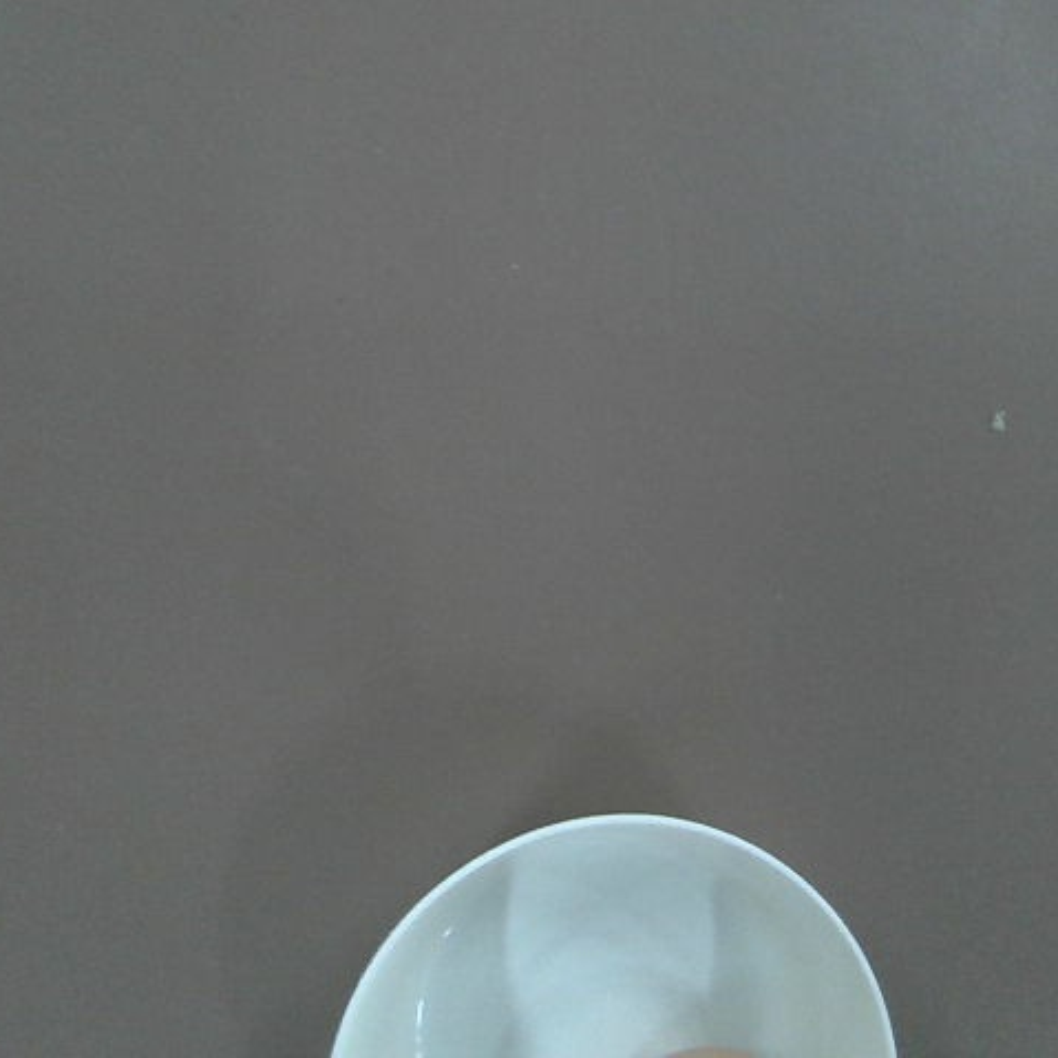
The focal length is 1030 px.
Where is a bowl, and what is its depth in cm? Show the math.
Pixel: (608, 935)
Endpoints: (389, 936), (849, 936)
Apparent size = 849 - 389 = 460 px
True size ≈ 9.9 cm
Depth = focal length * true size / apparent size = 1030 * 9.9 / 460 = 22.2 cm
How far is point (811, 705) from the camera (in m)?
0.268
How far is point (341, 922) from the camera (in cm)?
25.0
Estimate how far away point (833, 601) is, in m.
0.271
